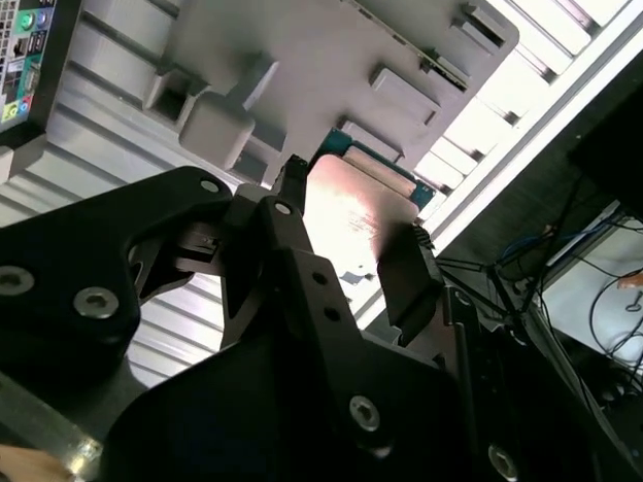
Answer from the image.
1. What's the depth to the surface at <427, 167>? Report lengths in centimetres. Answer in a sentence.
Along the camera's viewing axis, the surface at <427, 167> is 36.0 centimetres out.
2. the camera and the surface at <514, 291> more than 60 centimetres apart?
yes
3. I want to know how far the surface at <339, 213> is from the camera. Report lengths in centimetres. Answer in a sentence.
The range from the camera to the surface at <339, 213> is 15.0 centimetres.
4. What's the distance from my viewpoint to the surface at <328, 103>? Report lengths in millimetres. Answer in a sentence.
The camera is separated from the surface at <328, 103> by 325 millimetres.
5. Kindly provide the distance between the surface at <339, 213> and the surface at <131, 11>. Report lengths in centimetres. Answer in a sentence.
As the crow flies, the surface at <339, 213> to the surface at <131, 11> is 26.1 centimetres.
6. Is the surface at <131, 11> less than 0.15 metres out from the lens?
no
